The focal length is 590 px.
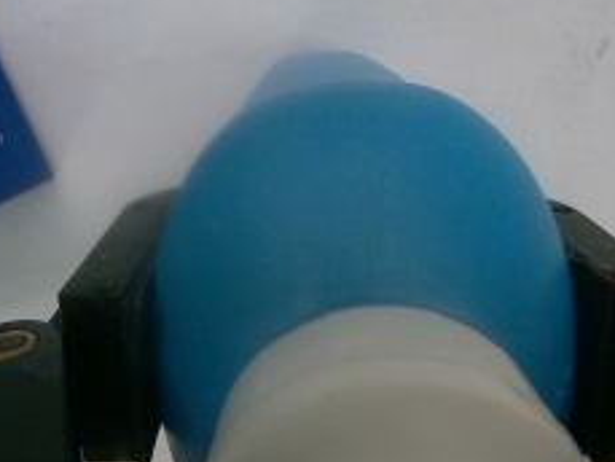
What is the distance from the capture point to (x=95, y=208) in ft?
0.74

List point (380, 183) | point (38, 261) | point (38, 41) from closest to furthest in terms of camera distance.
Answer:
point (380, 183) < point (38, 41) < point (38, 261)

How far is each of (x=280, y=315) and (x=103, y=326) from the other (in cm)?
2.3

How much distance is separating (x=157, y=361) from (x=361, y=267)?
1.27 inches

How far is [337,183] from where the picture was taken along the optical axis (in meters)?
0.07

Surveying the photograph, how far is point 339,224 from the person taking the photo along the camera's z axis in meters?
0.07

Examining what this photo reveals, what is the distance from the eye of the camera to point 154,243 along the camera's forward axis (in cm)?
8.9

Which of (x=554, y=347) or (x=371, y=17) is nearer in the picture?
(x=554, y=347)

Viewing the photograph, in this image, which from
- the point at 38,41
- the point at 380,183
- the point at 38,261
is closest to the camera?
the point at 380,183

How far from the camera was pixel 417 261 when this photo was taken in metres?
0.07

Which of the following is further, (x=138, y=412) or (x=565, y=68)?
(x=565, y=68)

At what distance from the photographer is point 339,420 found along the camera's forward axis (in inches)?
1.99

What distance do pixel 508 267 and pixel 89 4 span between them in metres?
0.19

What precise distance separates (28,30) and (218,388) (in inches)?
7.33

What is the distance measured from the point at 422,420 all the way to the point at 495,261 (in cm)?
3.1

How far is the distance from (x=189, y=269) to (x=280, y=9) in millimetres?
156

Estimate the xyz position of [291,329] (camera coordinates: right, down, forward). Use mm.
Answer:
(-2, 11, 69)

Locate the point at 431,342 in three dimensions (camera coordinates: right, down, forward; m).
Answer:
(0.012, 0.011, 0.058)

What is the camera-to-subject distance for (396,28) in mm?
210

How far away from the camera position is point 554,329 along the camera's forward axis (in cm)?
7.9

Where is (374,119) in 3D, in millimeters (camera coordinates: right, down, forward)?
(9, -14, 75)

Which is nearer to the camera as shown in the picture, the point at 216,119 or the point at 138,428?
the point at 138,428

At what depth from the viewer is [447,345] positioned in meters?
0.06
